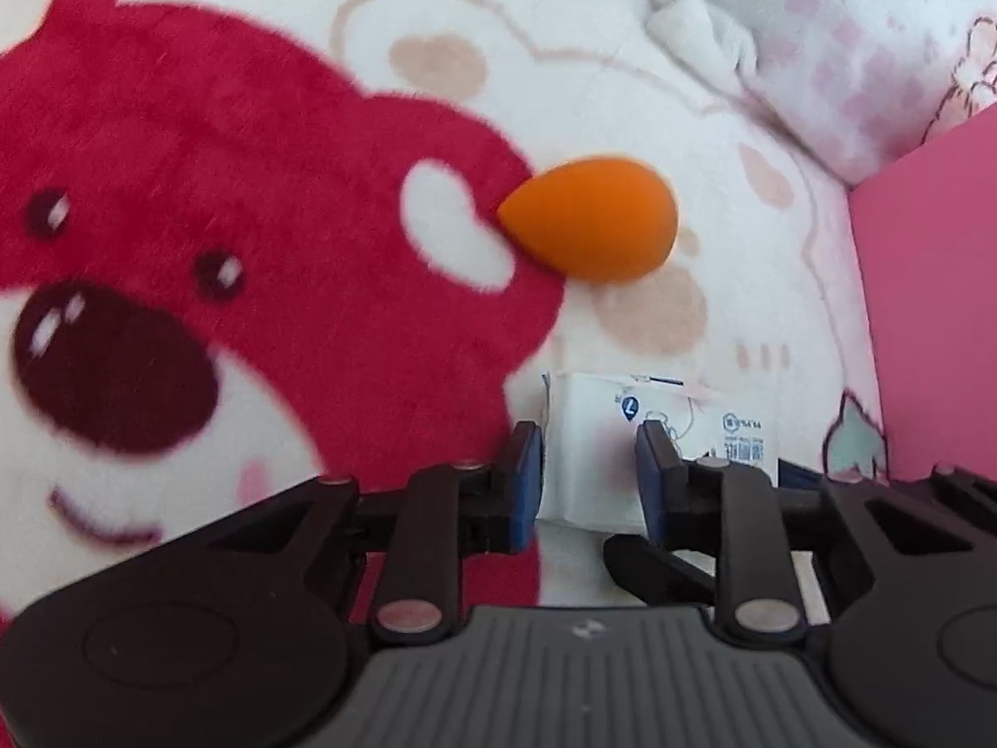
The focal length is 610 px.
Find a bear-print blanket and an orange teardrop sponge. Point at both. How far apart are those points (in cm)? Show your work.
Bear-print blanket: pixel (250, 56), depth ≈ 15.0 cm
Orange teardrop sponge: pixel (594, 219), depth ≈ 17.7 cm
Offset in the image plane ≈ 11.2 cm
Depth offset = 17.7 − 15.0 = 2.7 cm
Distance = √(offset in the image plane² + depth offset²) = √(11.2² + 2.7²) = 11.5 cm
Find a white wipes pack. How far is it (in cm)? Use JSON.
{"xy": [594, 414], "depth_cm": 15.3}
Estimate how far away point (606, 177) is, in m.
0.177
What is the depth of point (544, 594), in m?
0.148
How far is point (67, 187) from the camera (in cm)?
10.9
